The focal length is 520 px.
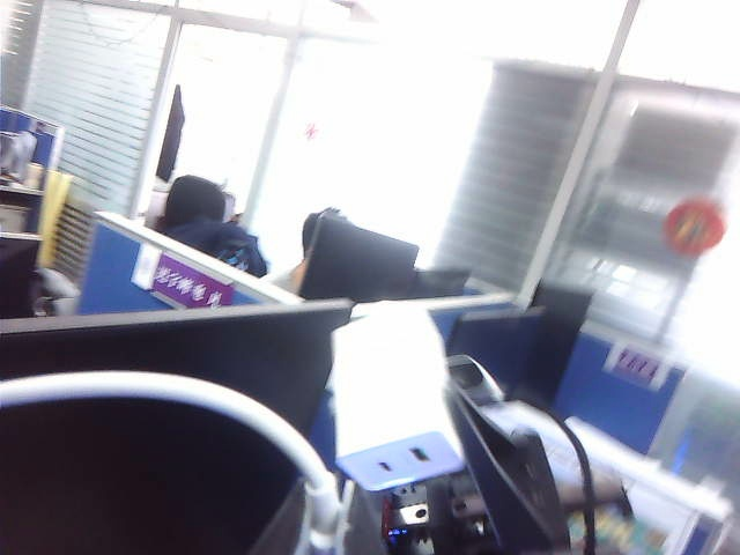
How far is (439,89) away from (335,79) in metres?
0.497

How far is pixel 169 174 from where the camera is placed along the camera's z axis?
3.072m

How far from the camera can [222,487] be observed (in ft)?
1.676

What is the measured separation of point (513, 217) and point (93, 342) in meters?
1.746

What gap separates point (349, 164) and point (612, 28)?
1122 mm

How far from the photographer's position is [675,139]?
5.536ft

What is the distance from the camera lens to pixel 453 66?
2046 millimetres

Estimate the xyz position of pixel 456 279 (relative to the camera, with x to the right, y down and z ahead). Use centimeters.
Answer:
(25.9, 0.1, 178.5)

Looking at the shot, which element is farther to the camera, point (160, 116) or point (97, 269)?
point (160, 116)

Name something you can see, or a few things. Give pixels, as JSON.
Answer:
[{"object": "cable", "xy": [232, 399]}]

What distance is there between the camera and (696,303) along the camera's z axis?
1.646 m

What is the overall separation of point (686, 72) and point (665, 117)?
0.525ft

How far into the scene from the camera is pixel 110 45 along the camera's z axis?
2.786 metres

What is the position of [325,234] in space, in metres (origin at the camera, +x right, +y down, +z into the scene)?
(-0.133, -0.110, 1.278)

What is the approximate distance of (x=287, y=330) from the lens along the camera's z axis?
19.84 inches

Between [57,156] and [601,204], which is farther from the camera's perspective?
[57,156]

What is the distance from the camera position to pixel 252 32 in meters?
2.478

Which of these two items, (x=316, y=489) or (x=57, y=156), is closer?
(x=316, y=489)
